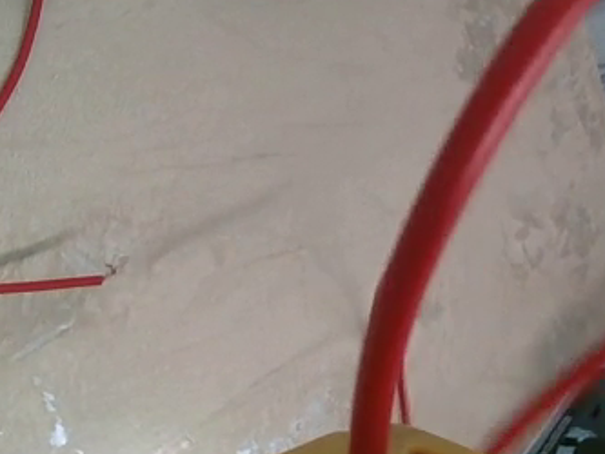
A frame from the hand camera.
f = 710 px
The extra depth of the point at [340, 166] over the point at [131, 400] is 8.9 cm.
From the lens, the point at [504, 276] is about 44.9 cm away.
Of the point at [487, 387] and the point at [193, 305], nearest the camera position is the point at [193, 305].
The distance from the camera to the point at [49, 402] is 24.4 cm.
